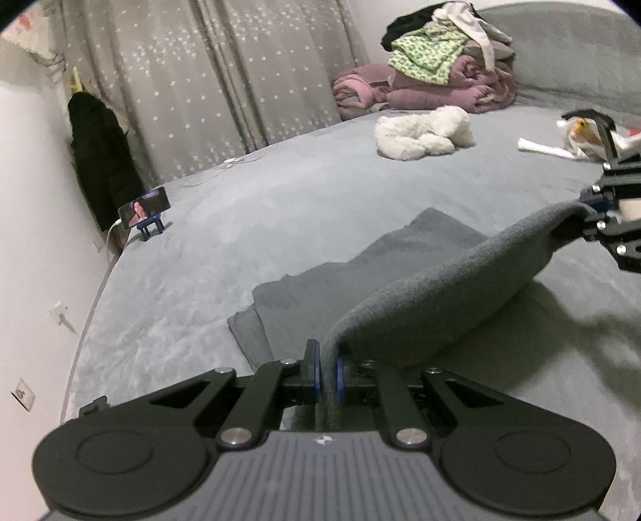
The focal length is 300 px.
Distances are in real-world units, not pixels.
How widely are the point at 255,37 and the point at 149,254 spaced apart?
2278 mm

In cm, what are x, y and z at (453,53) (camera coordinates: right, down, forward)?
(64.0, -110.1, 104.5)

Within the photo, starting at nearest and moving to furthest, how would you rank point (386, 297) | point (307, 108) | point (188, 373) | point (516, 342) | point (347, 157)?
point (386, 297) < point (516, 342) < point (188, 373) < point (347, 157) < point (307, 108)

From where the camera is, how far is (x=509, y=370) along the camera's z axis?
0.196 m

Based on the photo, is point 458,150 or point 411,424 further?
point 458,150

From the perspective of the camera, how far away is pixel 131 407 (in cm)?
6.2

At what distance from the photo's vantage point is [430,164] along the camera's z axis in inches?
24.73

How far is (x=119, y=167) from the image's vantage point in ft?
5.404

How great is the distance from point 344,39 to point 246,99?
113.4cm

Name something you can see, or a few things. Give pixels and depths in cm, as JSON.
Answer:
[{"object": "blue stand", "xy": [150, 222], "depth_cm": 75.6}, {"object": "dark grey garment", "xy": [433, 305], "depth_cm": 15.2}]

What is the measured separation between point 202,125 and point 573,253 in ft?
8.069

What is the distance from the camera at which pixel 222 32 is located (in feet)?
5.463

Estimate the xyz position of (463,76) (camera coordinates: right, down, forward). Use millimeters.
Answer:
(668, -960, 1060)

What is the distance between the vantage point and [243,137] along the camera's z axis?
220.8 cm

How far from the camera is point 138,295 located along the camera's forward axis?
0.449m

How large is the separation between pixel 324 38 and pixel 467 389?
2.958 m

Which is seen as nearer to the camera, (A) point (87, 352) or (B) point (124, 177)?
(A) point (87, 352)

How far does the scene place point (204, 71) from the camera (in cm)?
180.0
